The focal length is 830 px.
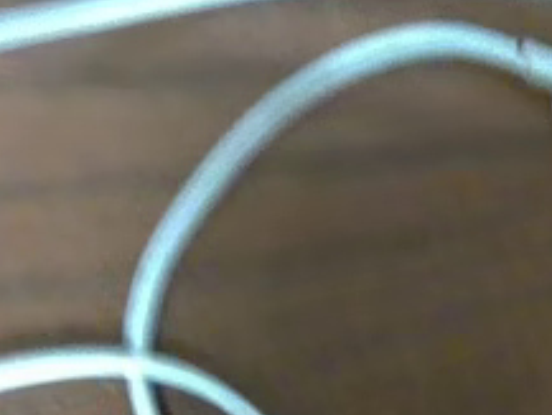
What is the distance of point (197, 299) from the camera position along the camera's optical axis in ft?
0.448

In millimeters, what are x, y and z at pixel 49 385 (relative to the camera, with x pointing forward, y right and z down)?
(136, -35, 29)

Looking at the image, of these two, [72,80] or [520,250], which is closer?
[520,250]

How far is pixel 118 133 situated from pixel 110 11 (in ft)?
0.074

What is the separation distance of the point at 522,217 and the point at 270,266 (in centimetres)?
4.2

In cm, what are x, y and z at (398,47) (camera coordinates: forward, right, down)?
(14.3, 2.1, -2.7)

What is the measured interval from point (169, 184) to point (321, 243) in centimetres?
2.7

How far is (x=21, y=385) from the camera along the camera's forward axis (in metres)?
0.137

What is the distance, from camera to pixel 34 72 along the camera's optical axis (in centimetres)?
15.2

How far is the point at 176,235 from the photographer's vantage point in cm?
14.0

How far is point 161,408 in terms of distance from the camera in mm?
133

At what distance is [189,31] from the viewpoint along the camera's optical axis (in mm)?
150

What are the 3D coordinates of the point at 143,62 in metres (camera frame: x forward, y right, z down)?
(0.150, -0.022, -0.024)

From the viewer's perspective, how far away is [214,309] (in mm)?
136

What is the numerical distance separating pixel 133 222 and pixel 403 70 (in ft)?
0.170

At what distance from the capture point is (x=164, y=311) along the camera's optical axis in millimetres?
137

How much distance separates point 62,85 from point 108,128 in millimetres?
11

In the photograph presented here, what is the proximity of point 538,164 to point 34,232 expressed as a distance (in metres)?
0.084

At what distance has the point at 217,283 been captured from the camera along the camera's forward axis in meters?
0.137
